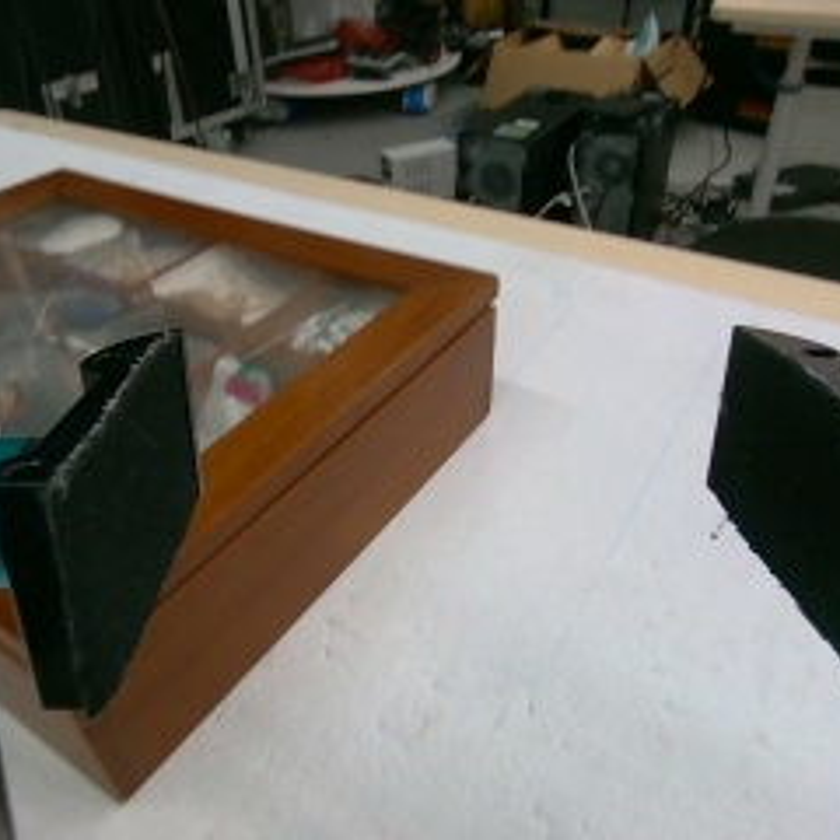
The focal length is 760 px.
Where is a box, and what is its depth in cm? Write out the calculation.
Location: (558, 57)
Endpoints: (491, 66), (701, 63)
Apparent span = √((701 − 491)² + (66 − 63)²) = 210 px
Physical span ≈ 67.6 cm
Depth = focal length × physical span ÷ apparent span = 760 × 67.6 ÷ 210 = 244.6 cm
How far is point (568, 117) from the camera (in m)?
1.723
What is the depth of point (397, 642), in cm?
23.1
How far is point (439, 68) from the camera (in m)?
2.955
